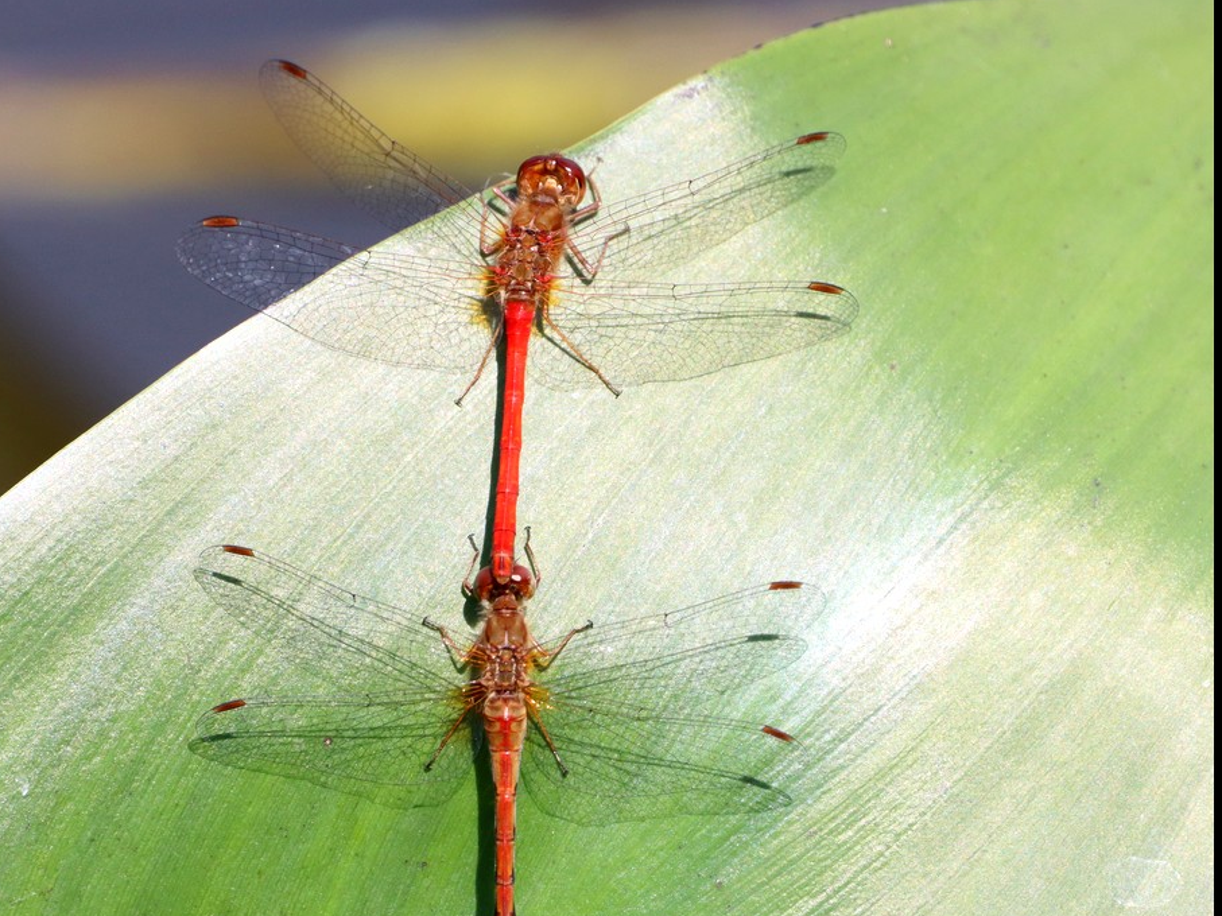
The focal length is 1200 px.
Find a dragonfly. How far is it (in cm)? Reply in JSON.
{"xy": [522, 268], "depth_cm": 9.4}
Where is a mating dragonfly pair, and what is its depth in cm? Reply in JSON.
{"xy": [581, 333], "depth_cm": 9.4}
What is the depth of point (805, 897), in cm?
7.8
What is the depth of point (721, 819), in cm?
8.0
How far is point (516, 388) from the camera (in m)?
0.088
